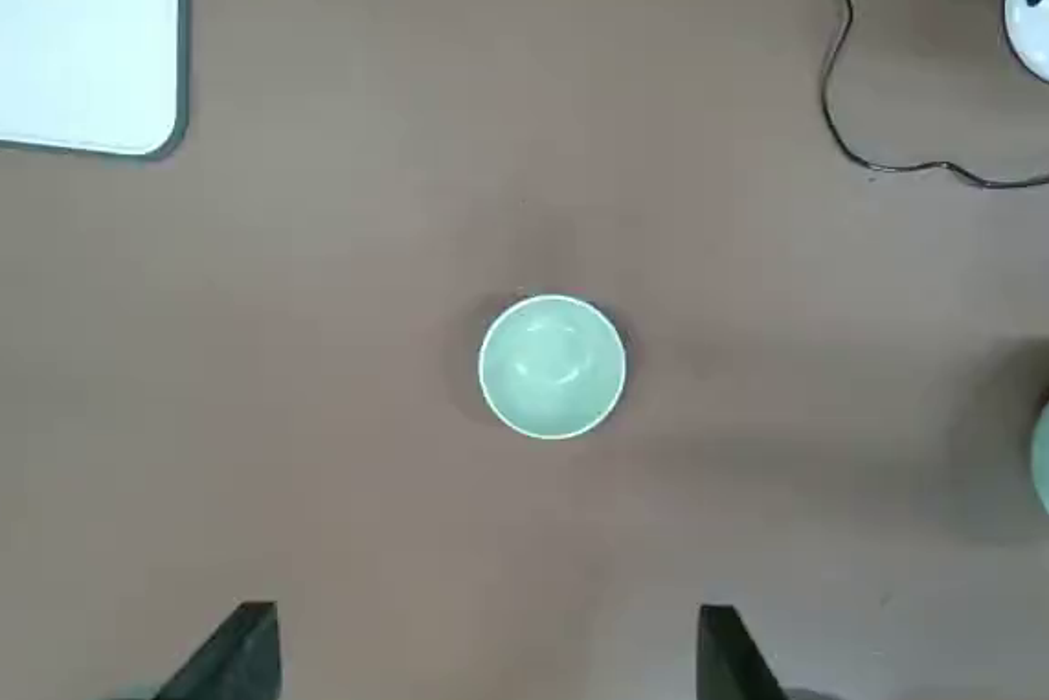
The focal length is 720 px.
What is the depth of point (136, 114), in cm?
59.1
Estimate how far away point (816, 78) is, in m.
0.592
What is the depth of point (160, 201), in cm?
61.0
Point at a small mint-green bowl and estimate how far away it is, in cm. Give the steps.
Pixel: (552, 362)
Edges: (478, 367), (627, 367)
Apparent size = 627 - 478 = 149 px
Real size ≈ 12.5 cm
Depth = focal length × real size / apparent size = 720 × 12.5 / 149 = 60.4 cm
